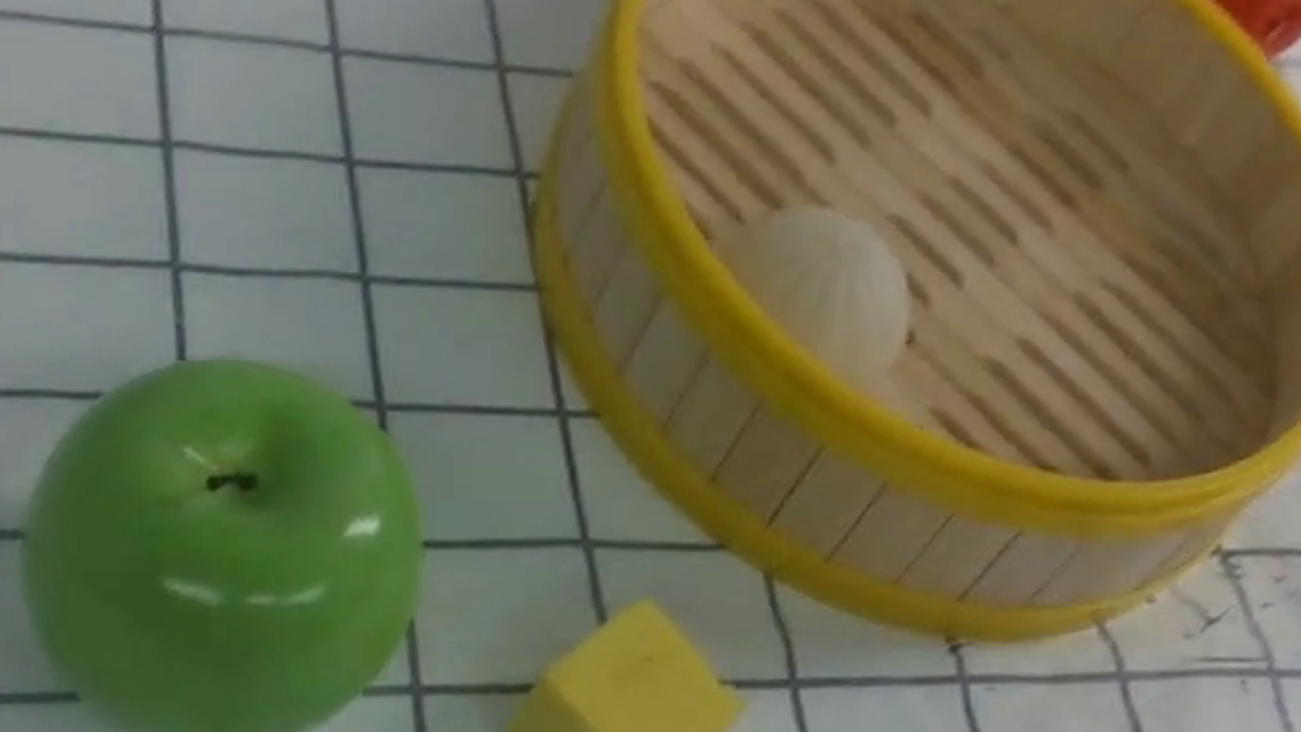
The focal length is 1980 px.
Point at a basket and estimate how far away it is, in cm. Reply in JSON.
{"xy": [908, 51], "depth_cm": 60.4}
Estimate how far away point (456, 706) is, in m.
0.458
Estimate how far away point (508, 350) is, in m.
0.523
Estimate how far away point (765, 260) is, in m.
0.482
